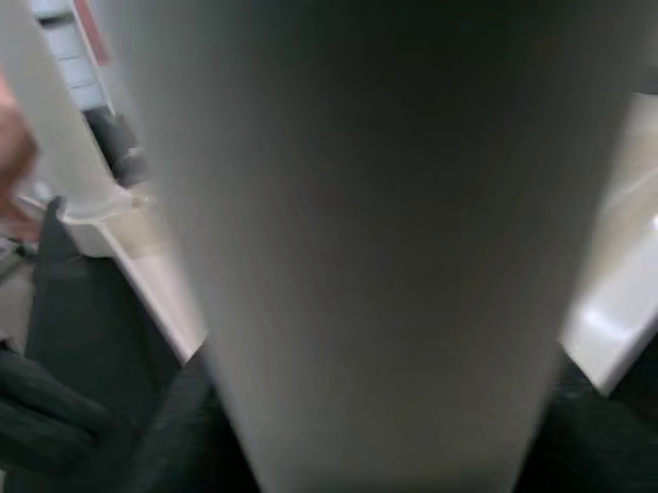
Query: distance from camera to point (x=555, y=286)? A rough figure will do.
Result: The camera is 5cm from point (x=555, y=286).
Query: From the camera, how far is the leg seen at (x=380, y=236)? A rough figure will do.
Result: It's roughly 5cm from the lens.
Query: Hey, which is nearer the camera, point (x=80, y=215) or point (x=199, y=427)?
Result: The closer one is point (x=199, y=427).
Query: In this picture, how far from the camera is point (x=78, y=209)? A rough figure will do.
Result: Depth: 36cm.
Query: I want to know how far point (x=313, y=139) is from the camera. A rough figure will do.
Result: That's 4cm.
Query: Estimate how far the leg seen at (x=380, y=236) lies from point (x=80, y=215) in the physical scene. A rough figure will do.
Result: Approximately 38cm.
Query: Point (x=555, y=286) to point (x=78, y=209), how far? A rough figure will do.
Result: Around 39cm, point to point.
